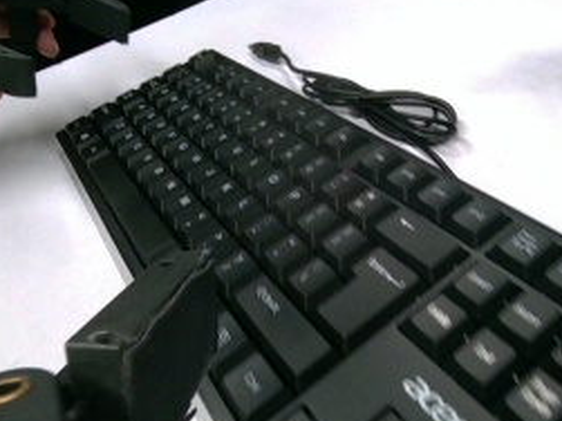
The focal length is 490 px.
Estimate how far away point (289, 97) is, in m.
0.276
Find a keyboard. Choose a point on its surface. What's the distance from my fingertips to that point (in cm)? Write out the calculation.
Where the fingertips would meet: at (380, 268), depth ≈ 11.2 cm
Keyboard: at (397, 395), depth ≈ 14.2 cm
Ahead = object depth − fingertip depth = 14.2 − 11.2 = 3.0 cm
Right of the fingertips ≈ 0.7 cm
Down from the fingertips ≈ 3.9 cm
Total distance = √(ahead² + right² + down²) = √(3.0² + 0.7² + 3.9²) = 5.0 cm
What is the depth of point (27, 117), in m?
0.401
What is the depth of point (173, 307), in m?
0.073
